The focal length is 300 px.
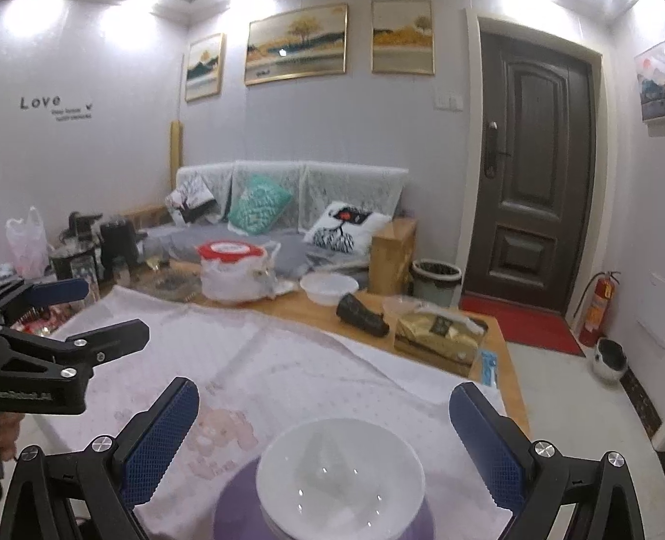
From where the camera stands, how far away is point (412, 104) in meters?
1.616

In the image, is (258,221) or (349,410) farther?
(258,221)

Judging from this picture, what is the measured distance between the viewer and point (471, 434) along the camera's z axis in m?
0.083

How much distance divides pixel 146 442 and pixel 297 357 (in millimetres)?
448

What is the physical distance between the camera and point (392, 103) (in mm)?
1652

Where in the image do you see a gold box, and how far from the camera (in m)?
(440, 335), 0.481 m

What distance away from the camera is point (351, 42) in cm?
158.6

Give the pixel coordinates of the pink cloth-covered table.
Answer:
(303, 354)

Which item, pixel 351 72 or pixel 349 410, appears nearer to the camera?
pixel 349 410

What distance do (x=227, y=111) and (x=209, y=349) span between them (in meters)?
2.138

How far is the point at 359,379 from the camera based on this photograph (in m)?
0.452

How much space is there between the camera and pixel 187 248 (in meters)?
1.527

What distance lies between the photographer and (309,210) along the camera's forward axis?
6.182 ft

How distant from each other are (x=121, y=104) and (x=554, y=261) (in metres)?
3.360

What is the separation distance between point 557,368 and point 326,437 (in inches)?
63.50

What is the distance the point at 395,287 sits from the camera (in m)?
1.263

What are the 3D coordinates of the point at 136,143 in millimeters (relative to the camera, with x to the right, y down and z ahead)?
(-1507, -1031, 1850)

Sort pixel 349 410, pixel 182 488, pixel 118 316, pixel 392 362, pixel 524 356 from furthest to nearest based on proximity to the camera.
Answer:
pixel 524 356
pixel 118 316
pixel 392 362
pixel 349 410
pixel 182 488

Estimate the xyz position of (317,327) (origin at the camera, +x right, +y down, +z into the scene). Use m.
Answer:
(-0.030, 0.118, 0.609)

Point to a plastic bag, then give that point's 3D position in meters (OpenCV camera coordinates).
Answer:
[230,271], at (-0.221, 0.001, 0.630)
